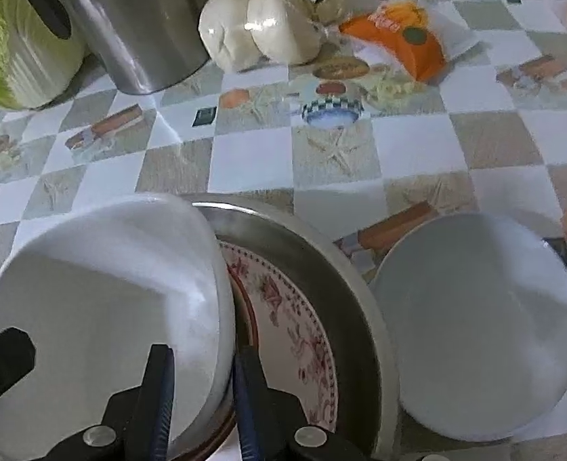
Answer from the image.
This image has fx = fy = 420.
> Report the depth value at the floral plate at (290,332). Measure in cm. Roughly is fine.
approximately 21 centimetres
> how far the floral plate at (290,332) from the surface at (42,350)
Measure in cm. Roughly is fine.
approximately 12 centimetres
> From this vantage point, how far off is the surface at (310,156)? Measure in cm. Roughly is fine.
approximately 32 centimetres
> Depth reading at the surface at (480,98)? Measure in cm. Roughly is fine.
approximately 32 centimetres
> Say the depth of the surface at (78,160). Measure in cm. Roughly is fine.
approximately 38 centimetres
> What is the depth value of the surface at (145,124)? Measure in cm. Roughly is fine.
approximately 38 centimetres
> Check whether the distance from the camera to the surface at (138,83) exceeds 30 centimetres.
yes
